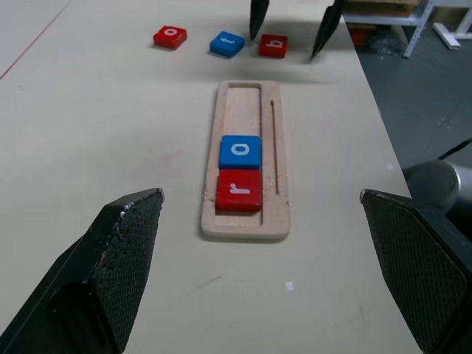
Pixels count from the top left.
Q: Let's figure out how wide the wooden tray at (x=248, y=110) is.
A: approximately 59 millimetres
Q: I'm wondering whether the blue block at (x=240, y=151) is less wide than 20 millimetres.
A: no
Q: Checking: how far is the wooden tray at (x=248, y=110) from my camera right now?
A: approximately 261 millimetres
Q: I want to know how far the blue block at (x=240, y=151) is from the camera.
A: approximately 221 millimetres
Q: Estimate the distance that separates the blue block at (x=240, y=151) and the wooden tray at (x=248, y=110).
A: approximately 58 millimetres
